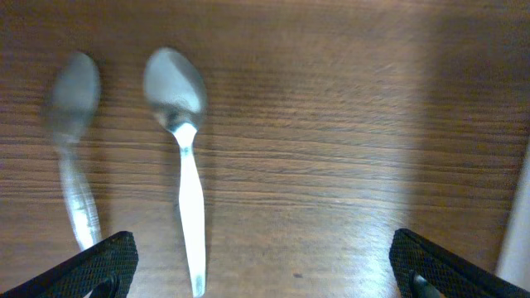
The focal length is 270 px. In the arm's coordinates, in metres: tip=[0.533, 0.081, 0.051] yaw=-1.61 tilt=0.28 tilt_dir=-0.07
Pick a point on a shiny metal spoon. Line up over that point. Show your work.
Shiny metal spoon: at (70, 106)
Going straight down, the gripper lands at: (263, 193)
Gap right in the image ≈ -0.089 m
Gap up in the image ≈ 0.047 m
Image right, in the arm's axes = (cos(yaw), sin(yaw)) = (cos(-1.61), sin(-1.61)) = (-0.039, -0.999)
Image up, in the arm's axes = (-sin(yaw), cos(yaw)) = (0.999, -0.039)
Move = gap right × image right + gap up × image up = -0.089 × (-0.039, -0.999) + 0.047 × (0.999, -0.039) = (0.050, 0.087) m
Goal = tip + move = (0.533, 0.081) + (0.050, 0.087) = (0.583, 0.168) m
Length of the move = √(0.050² + 0.087²) = 0.100 m
Lined up before moving (within 0.02 m)? 0.100 ≥ 0.02, so no
